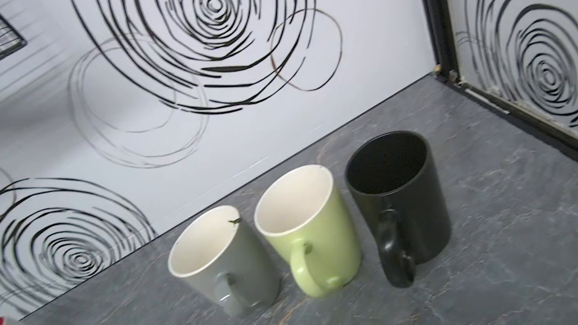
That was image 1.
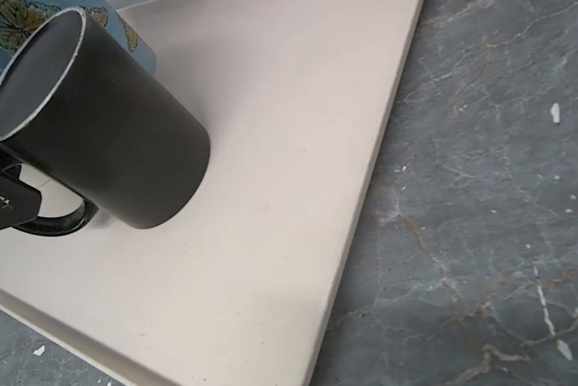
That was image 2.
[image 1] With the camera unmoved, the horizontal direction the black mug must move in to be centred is left.
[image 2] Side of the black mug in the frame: left.
